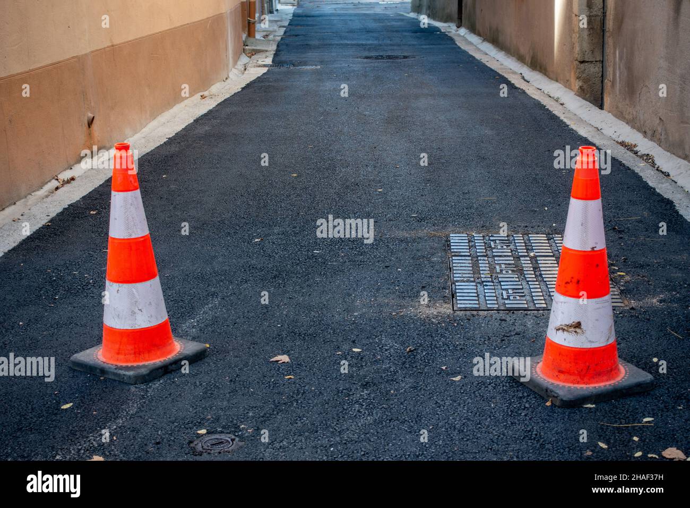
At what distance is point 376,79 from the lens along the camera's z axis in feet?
51.8

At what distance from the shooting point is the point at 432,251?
625 centimetres

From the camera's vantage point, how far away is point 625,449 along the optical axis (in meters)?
3.50

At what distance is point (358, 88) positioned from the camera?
48.2ft

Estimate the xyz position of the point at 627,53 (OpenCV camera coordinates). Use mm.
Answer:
(3670, -2595, 10641)

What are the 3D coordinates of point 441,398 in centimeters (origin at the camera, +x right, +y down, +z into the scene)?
(47, 71, 402)

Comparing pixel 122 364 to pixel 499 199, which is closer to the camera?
pixel 122 364

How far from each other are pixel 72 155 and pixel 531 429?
6602 mm

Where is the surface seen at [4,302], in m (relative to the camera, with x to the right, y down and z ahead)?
(-2.24, 0.32, 5.39)

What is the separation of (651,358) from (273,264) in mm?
2767

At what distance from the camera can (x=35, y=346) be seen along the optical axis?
4715 millimetres

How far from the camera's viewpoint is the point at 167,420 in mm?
3824

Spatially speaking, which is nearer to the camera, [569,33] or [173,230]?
[173,230]

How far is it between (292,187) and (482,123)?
3.98 metres

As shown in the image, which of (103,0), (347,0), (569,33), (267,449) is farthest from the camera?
(347,0)

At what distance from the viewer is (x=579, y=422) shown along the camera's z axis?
3754 millimetres

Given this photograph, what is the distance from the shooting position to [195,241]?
6621 mm

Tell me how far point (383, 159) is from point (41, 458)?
631 centimetres

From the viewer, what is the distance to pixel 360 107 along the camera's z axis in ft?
41.5

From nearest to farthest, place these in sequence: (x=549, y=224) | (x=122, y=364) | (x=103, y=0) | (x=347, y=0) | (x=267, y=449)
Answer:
1. (x=267, y=449)
2. (x=122, y=364)
3. (x=549, y=224)
4. (x=103, y=0)
5. (x=347, y=0)

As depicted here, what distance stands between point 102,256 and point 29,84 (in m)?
2.45

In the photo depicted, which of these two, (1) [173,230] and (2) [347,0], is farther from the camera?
(2) [347,0]
